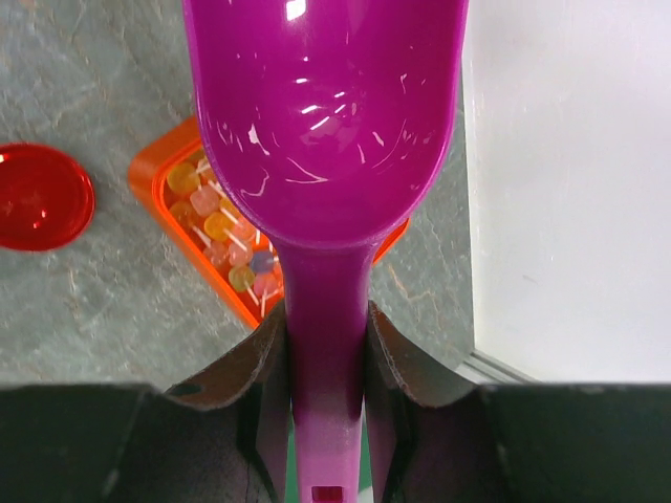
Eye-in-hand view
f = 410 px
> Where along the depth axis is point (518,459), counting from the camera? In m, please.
The camera is 0.031 metres from point (518,459).
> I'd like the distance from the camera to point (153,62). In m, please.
Its depth is about 0.269 metres.
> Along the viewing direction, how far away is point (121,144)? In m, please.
The camera is 0.271 metres from point (121,144).
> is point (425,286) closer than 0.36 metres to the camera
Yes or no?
No
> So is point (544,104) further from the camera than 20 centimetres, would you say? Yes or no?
Yes
